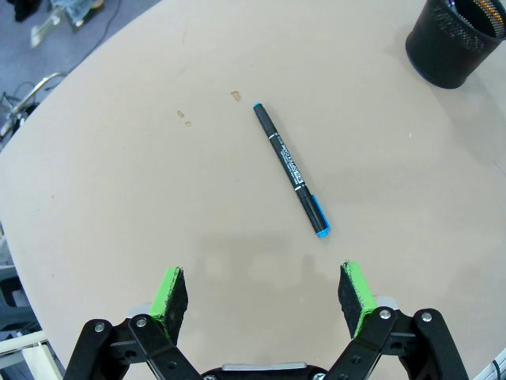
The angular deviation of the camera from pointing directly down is 11°.
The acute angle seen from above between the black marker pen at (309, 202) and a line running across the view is 64°.
